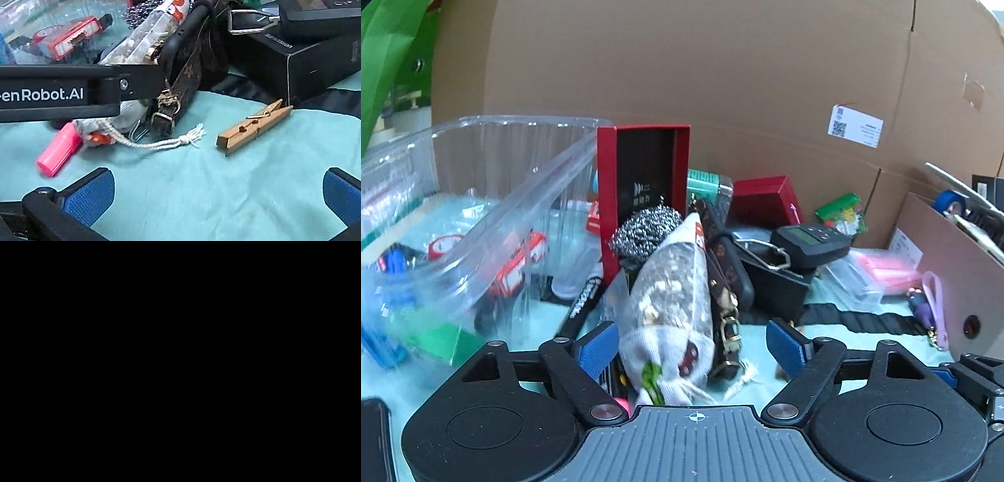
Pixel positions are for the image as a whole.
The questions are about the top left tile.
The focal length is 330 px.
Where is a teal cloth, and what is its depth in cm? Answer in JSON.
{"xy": [255, 180], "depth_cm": 19.0}
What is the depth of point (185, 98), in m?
0.240
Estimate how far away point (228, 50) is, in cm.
29.0
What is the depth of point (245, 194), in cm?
18.2
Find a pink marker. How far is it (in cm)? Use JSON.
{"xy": [59, 150], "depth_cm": 21.4}
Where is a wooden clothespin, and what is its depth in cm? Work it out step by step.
Location: (255, 125)
Opposite edges: (218, 148), (287, 105)
Size in the image = √((287 - 218)² + (148 - 105)²) = 81 px
Physical size ≈ 5.7 cm
Depth = focal length × physical size / size in the image = 330 × 5.7 / 81 = 23.2 cm
